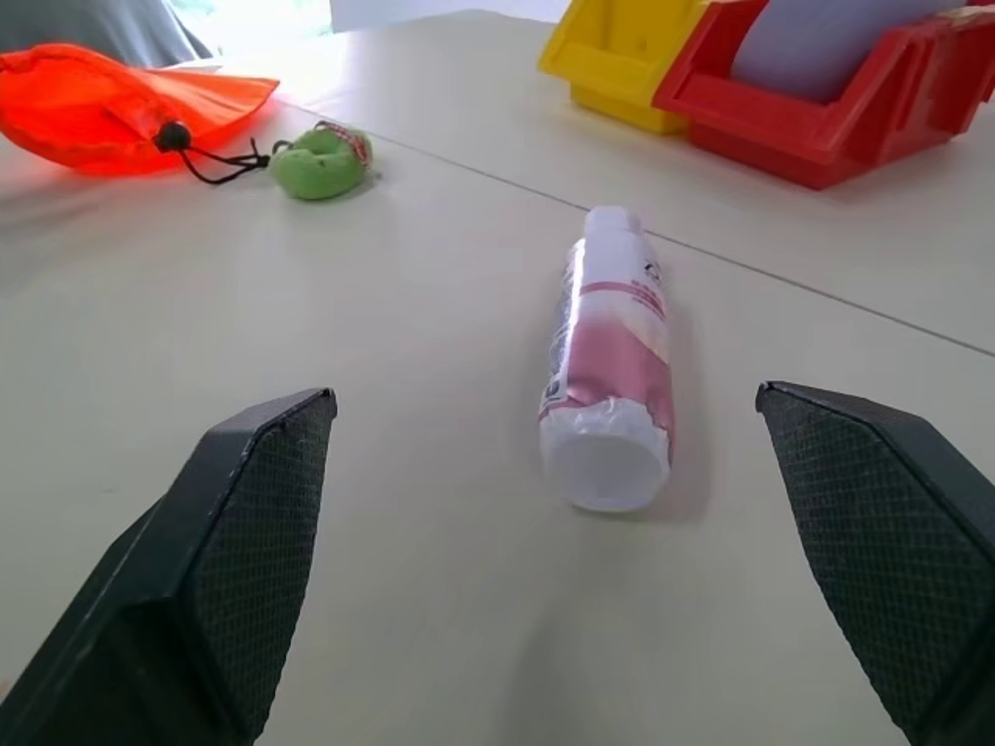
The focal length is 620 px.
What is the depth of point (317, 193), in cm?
34.2
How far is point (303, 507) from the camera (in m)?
0.085
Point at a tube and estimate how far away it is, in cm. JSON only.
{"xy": [610, 381], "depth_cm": 16.5}
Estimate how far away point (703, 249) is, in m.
0.291
